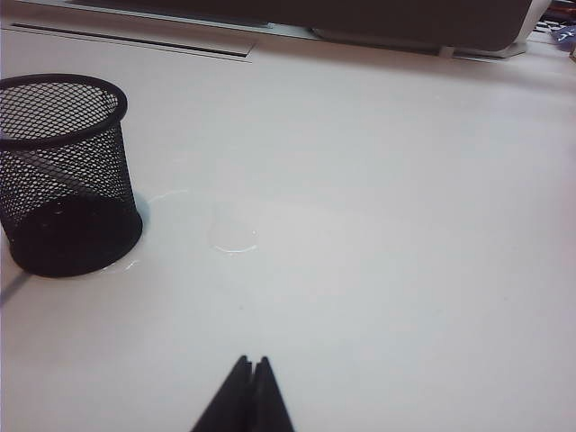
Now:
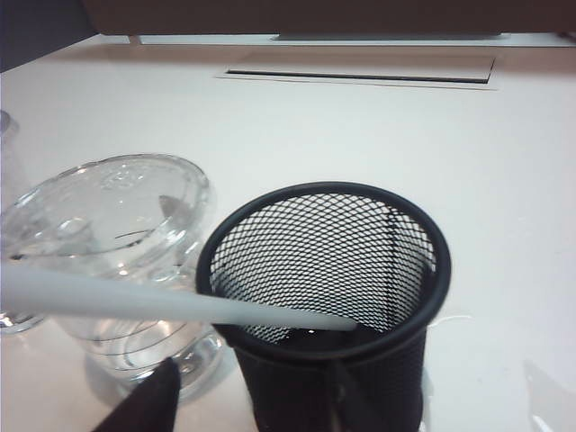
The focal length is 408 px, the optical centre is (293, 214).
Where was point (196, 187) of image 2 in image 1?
out of view
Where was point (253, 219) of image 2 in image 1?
out of view
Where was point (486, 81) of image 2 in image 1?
[245, 55]
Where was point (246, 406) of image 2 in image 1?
[2, 250]
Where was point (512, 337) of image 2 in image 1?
[211, 200]
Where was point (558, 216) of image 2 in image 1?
[263, 138]
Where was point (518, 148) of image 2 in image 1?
[253, 99]
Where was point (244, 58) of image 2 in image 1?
[32, 14]
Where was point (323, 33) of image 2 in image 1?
[115, 1]
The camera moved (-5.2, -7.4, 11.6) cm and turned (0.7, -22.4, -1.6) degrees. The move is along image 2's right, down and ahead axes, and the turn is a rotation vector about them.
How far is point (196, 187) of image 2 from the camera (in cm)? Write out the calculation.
Same point in image 1: out of view, so can't triangulate
Depth by eye ≈ 17.9 cm
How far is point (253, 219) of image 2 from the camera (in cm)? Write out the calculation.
Same point in image 1: out of view, so can't triangulate
Depth by eye ≈ 18.3 cm
